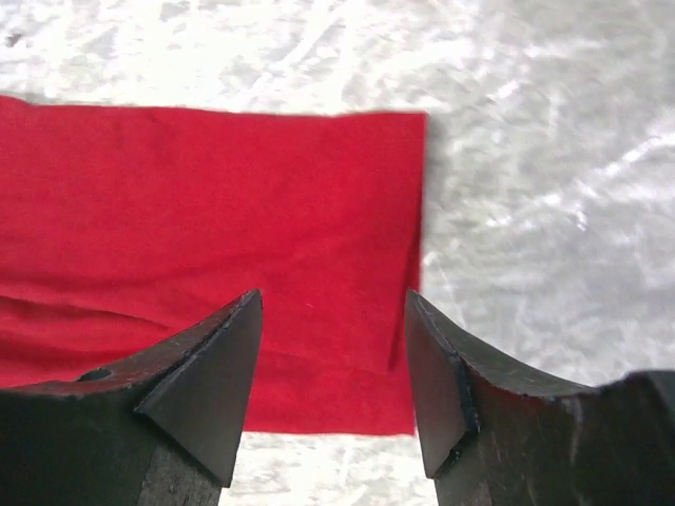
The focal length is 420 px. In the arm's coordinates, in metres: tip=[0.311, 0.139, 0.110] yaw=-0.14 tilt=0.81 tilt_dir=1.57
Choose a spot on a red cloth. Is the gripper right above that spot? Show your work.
Red cloth: at (143, 215)
Where the gripper would land: (363, 270)
Offset right in the image ≈ -0.137 m
Offset up in the image ≈ 0.033 m
Image right, in the arm's axes = (cos(yaw), sin(yaw)) = (cos(-0.14), sin(-0.14)) = (0.990, -0.140)
Image up, in the arm's axes = (-sin(yaw), cos(yaw)) = (0.140, 0.990)
Move = offset right * image right + offset up * image up = -0.137 * (0.990, -0.140) + 0.033 * (0.140, 0.990) = (-0.131, 0.052) m
New position = tip + move = (0.311, 0.139) + (-0.131, 0.052) = (0.180, 0.191) m
Length of the move = sqrt((-0.131)^2 + 0.052^2) = 0.141 m
Lined up (within 0.02 m)? 0.141 >= 0.02, so no
